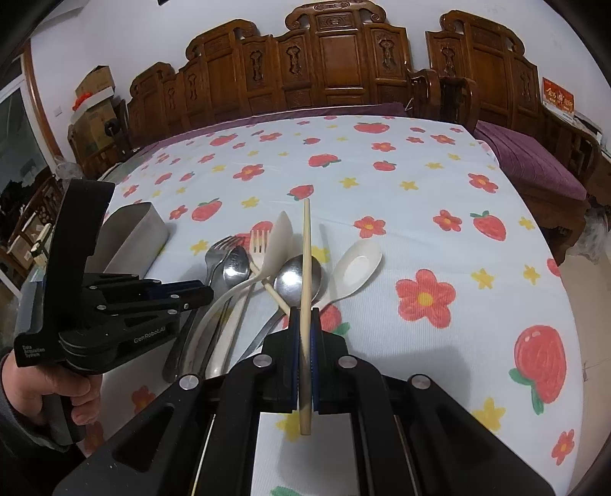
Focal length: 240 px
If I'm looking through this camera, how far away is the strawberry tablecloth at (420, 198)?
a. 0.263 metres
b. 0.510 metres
a
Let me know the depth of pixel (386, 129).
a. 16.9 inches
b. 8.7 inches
a
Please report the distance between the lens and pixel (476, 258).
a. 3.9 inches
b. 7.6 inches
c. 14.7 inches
b
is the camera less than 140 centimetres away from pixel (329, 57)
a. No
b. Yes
b
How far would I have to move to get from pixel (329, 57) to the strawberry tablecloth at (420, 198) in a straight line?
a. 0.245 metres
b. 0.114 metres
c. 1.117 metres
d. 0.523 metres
c
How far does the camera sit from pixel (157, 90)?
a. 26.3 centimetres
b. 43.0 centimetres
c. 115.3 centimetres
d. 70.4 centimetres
c
